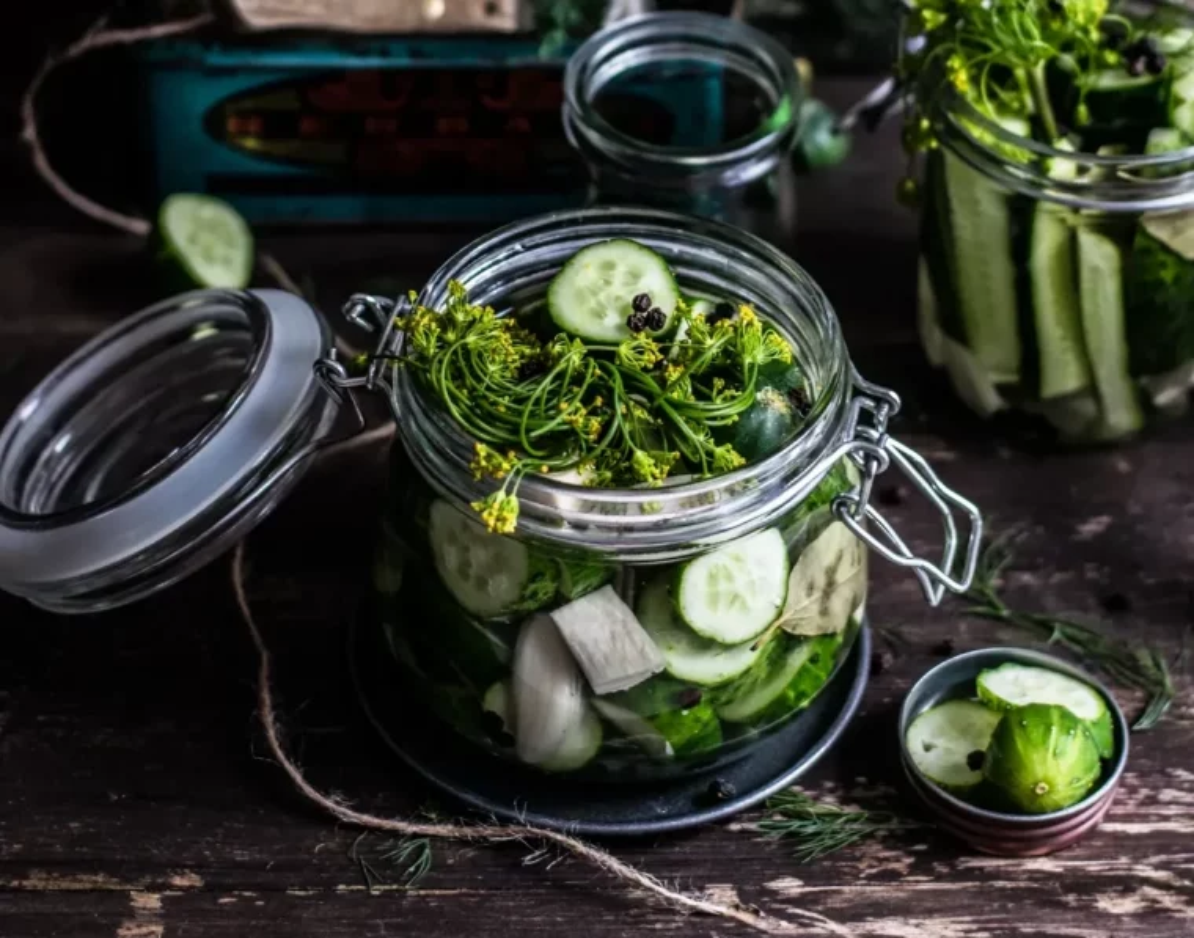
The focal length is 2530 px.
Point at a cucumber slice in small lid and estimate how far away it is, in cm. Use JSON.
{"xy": [1048, 692], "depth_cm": 62.0}
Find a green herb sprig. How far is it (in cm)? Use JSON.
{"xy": [589, 396], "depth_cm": 57.0}
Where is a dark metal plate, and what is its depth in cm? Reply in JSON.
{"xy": [604, 800], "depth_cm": 61.1}
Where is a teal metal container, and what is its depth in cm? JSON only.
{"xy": [380, 126], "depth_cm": 76.4}
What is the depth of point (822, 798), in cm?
62.1
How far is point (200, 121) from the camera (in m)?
0.76
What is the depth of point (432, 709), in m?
0.62
